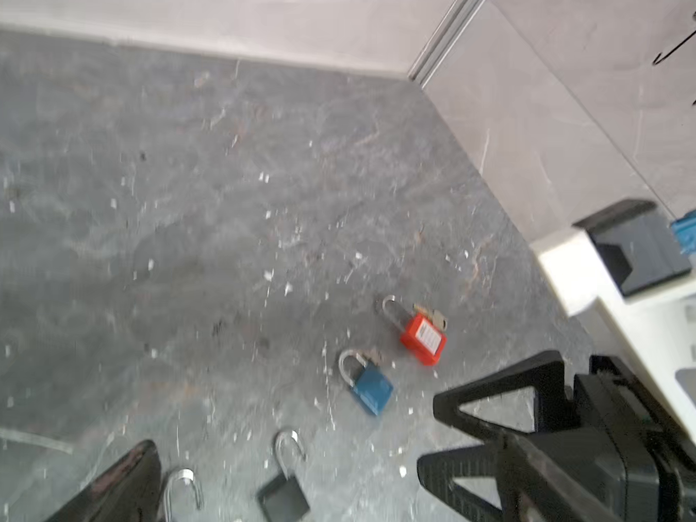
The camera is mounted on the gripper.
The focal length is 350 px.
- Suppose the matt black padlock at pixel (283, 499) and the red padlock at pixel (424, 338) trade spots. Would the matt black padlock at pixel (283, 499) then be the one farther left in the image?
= no
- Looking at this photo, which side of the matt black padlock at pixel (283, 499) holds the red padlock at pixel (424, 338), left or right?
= right
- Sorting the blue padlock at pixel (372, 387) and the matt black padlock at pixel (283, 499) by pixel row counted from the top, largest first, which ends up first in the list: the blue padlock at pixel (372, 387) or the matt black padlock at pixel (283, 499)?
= the matt black padlock
